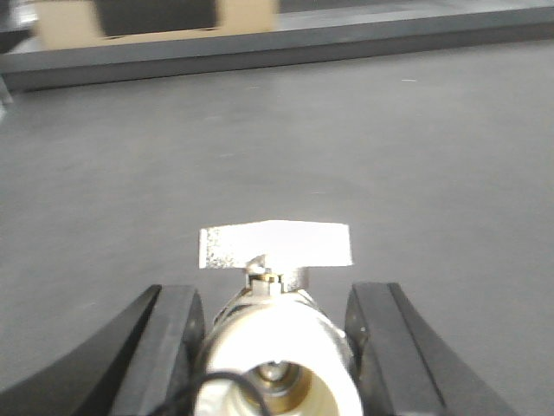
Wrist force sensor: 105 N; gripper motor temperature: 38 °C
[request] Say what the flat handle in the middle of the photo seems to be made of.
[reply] It seems to be made of shiny, silver-coloured metal.
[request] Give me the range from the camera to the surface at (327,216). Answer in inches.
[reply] 23.3
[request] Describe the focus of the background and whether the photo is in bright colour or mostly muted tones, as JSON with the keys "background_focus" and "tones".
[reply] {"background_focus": "blurry", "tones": "mostly muted"}
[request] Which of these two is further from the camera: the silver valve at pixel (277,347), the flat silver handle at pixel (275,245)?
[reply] flat silver handle
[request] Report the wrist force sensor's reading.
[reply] 105 N
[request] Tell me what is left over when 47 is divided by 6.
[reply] Dividing 47 by 6 leaves a remainder of 5.
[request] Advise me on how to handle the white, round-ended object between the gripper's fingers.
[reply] Hold it steadily around its outside with a moderate grip, and avoid pushing on the flat handle or the brassy part inside its opening.
